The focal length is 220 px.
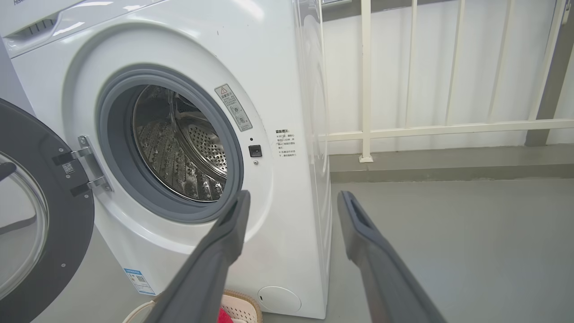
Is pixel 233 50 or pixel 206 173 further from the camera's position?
pixel 206 173

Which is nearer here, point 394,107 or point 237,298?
point 237,298

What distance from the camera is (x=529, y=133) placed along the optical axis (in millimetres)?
977

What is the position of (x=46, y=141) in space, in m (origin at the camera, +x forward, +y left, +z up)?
(0.381, 0.446, 0.031)

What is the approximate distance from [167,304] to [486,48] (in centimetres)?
125.8

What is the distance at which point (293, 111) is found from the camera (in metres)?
0.313

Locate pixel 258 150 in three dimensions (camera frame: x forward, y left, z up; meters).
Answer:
(0.368, 0.049, 0.014)

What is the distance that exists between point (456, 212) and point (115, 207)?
1.046m

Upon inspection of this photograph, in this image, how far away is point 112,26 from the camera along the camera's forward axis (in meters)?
0.320

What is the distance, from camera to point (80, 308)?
2.025 ft

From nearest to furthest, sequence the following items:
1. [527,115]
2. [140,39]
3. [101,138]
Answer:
[140,39]
[101,138]
[527,115]

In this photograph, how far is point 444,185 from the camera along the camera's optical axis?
36.86 inches

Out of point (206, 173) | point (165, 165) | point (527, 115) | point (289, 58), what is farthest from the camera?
point (527, 115)

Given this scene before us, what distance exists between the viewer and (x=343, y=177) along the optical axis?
3.292 feet

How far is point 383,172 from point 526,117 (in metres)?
0.675

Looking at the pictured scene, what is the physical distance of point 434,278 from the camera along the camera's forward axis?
561 mm

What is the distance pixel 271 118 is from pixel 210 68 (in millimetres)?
119

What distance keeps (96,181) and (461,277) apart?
0.903 m

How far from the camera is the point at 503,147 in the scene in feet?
3.344

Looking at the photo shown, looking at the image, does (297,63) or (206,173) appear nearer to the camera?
(297,63)

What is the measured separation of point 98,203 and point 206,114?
371mm

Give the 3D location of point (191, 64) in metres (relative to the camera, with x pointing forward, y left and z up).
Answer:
(0.334, 0.148, 0.145)

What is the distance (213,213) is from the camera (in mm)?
444
